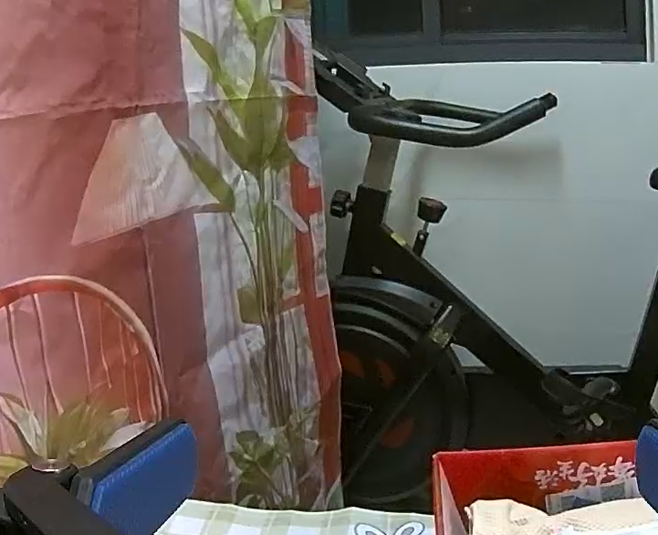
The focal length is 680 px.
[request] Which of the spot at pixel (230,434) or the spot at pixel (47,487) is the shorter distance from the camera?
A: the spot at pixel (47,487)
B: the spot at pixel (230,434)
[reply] A
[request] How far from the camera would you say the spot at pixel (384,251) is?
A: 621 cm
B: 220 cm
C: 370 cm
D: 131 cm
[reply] D
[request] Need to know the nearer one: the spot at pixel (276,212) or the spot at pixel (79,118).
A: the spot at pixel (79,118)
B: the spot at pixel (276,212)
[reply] A
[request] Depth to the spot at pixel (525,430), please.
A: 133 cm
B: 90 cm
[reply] A
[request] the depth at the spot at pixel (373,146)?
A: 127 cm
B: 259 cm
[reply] A
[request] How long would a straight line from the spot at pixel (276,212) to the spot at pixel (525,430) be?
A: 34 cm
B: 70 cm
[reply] B
